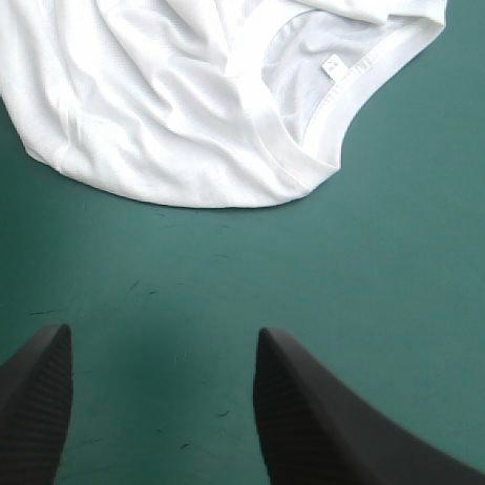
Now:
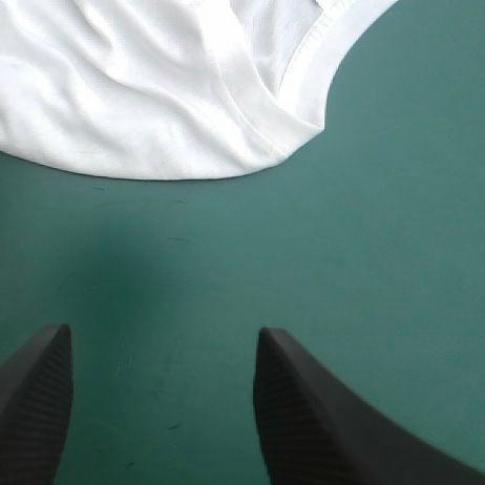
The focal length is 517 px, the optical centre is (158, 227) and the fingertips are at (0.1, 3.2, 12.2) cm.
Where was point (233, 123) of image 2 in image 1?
[266, 165]
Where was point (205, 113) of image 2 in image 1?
[244, 157]
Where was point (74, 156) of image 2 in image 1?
[142, 188]
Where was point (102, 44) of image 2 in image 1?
[165, 107]
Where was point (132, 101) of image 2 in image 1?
[187, 148]
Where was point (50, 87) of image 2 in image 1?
[126, 137]
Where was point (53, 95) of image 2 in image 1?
[127, 143]
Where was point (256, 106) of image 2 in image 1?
[284, 152]
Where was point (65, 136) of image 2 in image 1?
[136, 173]
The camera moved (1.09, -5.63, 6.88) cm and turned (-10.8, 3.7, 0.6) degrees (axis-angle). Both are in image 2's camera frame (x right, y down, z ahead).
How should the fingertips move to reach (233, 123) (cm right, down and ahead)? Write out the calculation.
Same point in image 1: (266, 165)
Lens distortion: small
With the camera's turn undone = (266, 165) rotated by (10.8, -3.7, -0.6) degrees = (234, 63)
Shift in y = 63 - 123 = -60 px
Pixels from centre = 63 - 227 = -164 px
Depth = (focal length · move down - pixels from centre · move ahead) / shift = (517 · (-5.63) - (-164) · 6.88) / (-60) = (-2910.71 - (-1128.32)) / (-60) = -1782.39 / (-60) = 29.7 cm
Right of the camera = (x - centre x) · depth / focal length = (233 - 158) · 29.7 / 517 = 4.3 cm
Down from the camera = (y - centre y) · depth / focal length = (123 - 227) · 29.7 / 517 = -6.0 cm
From the fingertips = (right, down, depth) - fingertips = (4.3, -6.0, 29.7) - (0.1, 3.2, 12.2) = (4.2, -9.2, 17.5) cm
Would closing now pinch that exact spot? no
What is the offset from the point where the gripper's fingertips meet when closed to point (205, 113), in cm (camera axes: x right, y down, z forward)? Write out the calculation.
Same point in image 1: (244, 157)
Lens distortion: small
With the camera's turn undone = (244, 157) rotated by (10.8, -3.7, -0.6) degrees = (212, 54)
Shift in y = 54 - 113 = -59 px
Pixels from centre = 54 - 227 = -173 px
Depth = (focal length · move down - pixels from centre · move ahead) / shift = (517 · (-5.63) - (-173) · 6.88) / (-59) = (-2910.71 - (-1190.24)) / (-59) = -1720.47 / (-59) = 29.2 cm
Right of the camera = (x - centre x) · depth / focal length = (205 - 158) · 29.2 / 517 = 2.7 cm
Down from the camera = (y - centre y) · depth / focal length = (113 - 227) · 29.2 / 517 = -6.4 cm
From the fingertips = (right, down, depth) - fingertips = (2.7, -6.4, 29.2) - (0.1, 3.2, 12.2) = (2.6, -9.6, 17.0) cm
Would closing now pinch that exact spot? no
